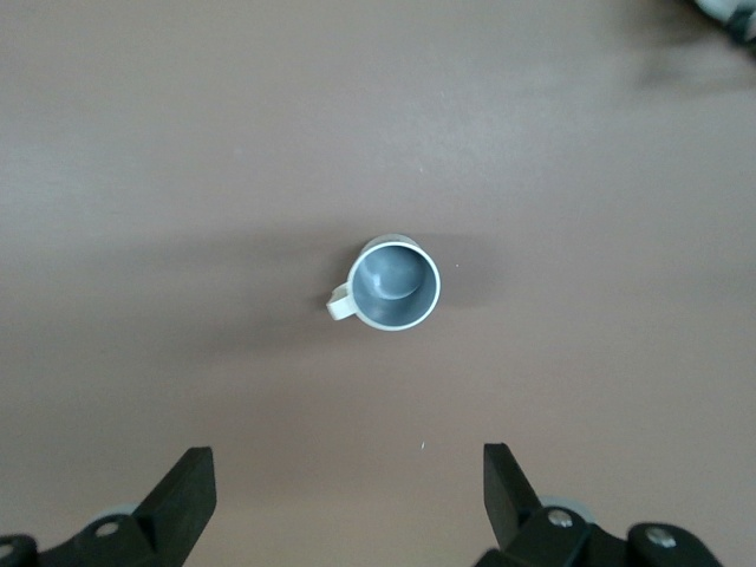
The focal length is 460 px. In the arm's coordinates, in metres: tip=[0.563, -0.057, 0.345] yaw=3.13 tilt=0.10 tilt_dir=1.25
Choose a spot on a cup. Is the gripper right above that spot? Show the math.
Cup: pixel (392, 288)
Going straight down, the gripper lands at: (377, 273)
Error right in the picture: about 0.016 m
Error up in the picture: about -0.018 m
Picture right, in the arm's axes = (cos(yaw), sin(yaw)) = (cos(3.13), sin(3.13)) = (-1.000, 0.012)
Picture up, in the arm's axes = (-sin(yaw), cos(yaw)) = (-0.012, -1.000)
Move = error right * picture right + error up * picture up = 0.016 * (-1.000, 0.012) + (-0.018) * (-0.012, -1.000) = (-0.016, 0.018) m
New position = tip + move = (0.563, -0.057) + (-0.016, 0.018) = (0.547, -0.039) m
Distance to move = sqrt((-0.016)^2 + 0.018^2) = 0.024 m
Lined up (within 0.02 m)? 0.024 >= 0.02, so no
